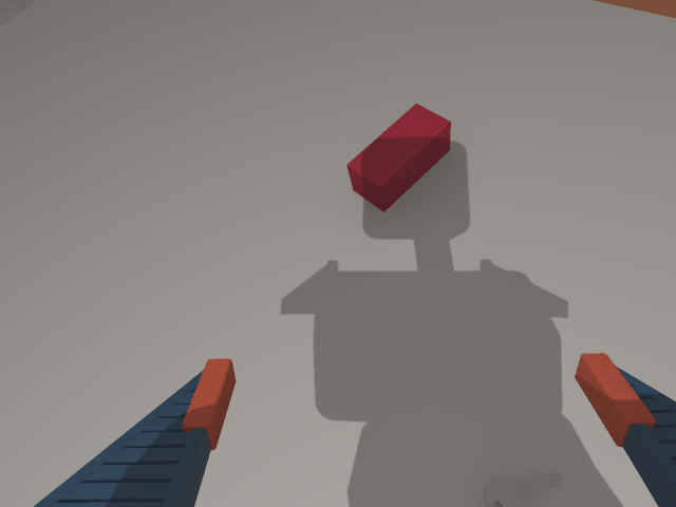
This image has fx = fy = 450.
### For my depth test, please say which of pixel [338, 1] and pixel [518, 135] is the farther object.
Probably pixel [338, 1].

### Find the depth of the block at [399, 156]. In centimeters, please.
30.6 cm.

### What distance separates pixel [417, 269] from the camera (centimeters)?
About 29.7 cm from the camera.

